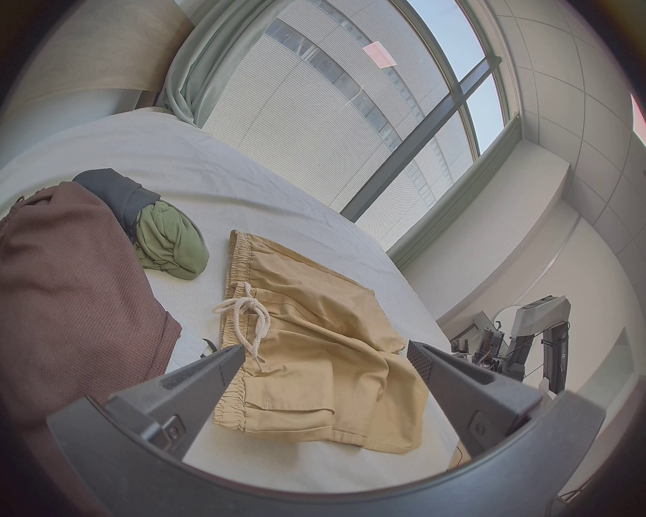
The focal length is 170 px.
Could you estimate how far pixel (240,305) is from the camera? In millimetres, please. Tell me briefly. The camera sees pixel (240,305) at a depth of 197 millimetres.
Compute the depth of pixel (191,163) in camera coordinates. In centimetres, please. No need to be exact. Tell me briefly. Pixel (191,163) has a depth from the camera of 40 centimetres.
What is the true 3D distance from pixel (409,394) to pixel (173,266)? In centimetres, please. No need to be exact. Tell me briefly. The distance separating pixel (409,394) and pixel (173,266) is roughly 43 centimetres.
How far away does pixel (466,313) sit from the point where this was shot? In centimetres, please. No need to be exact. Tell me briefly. In camera coordinates, pixel (466,313) has a depth of 181 centimetres.
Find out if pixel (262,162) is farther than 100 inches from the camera No.
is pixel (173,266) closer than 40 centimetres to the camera Yes.
